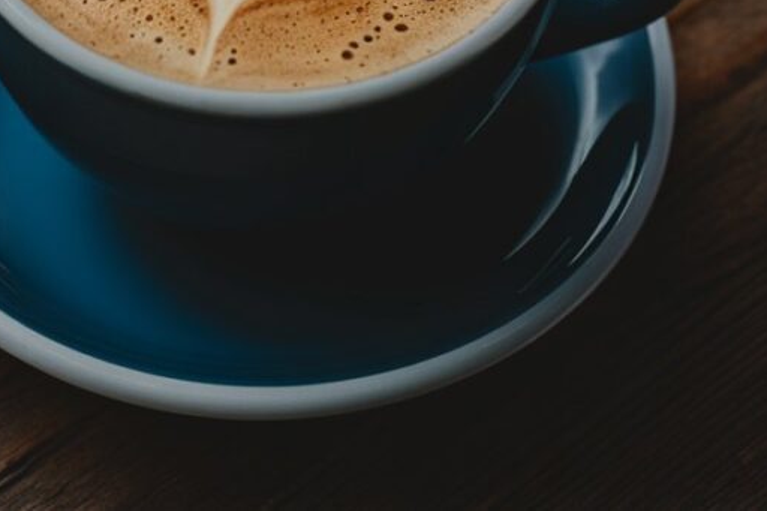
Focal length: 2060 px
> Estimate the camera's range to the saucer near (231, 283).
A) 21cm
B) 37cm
B) 37cm
